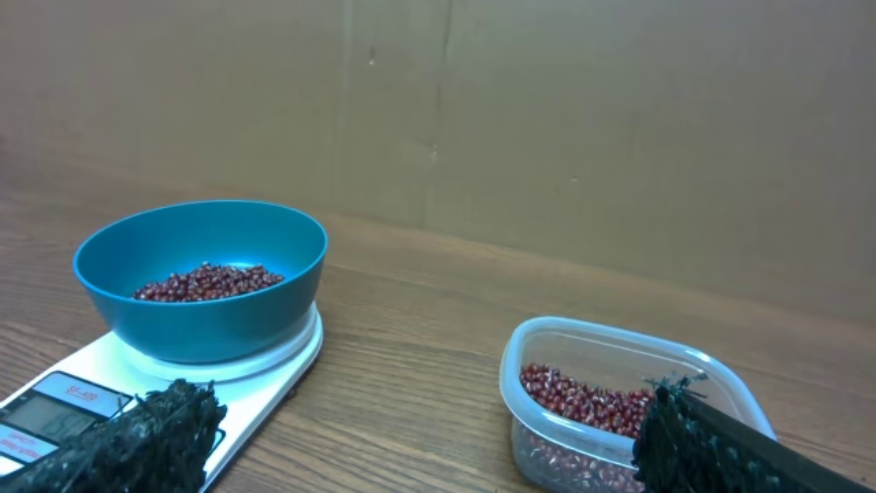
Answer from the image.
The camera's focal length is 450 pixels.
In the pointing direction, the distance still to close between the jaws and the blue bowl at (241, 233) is 12 inches.
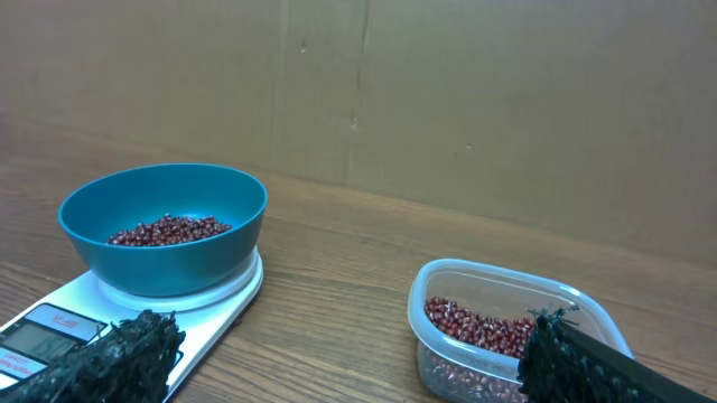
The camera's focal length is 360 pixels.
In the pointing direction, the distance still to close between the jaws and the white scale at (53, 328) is 6 inches.
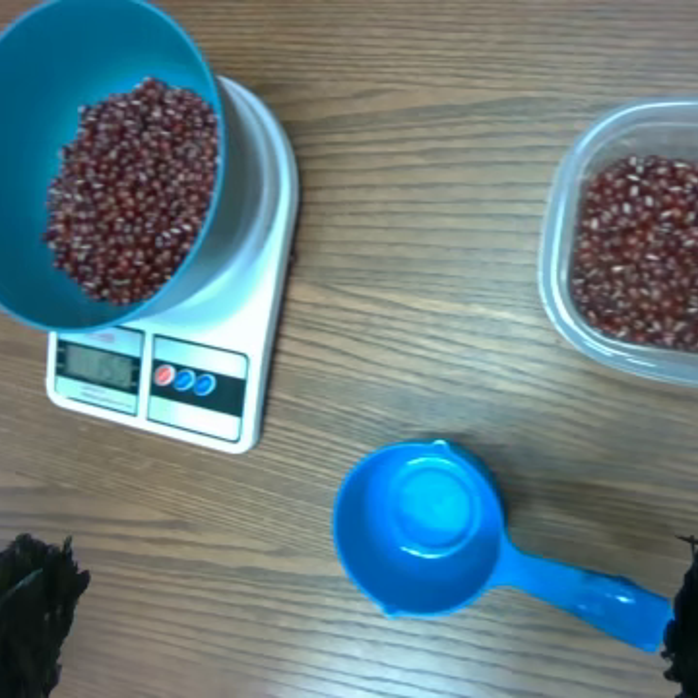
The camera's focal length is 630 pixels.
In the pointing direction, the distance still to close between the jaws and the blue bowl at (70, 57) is 12 inches.
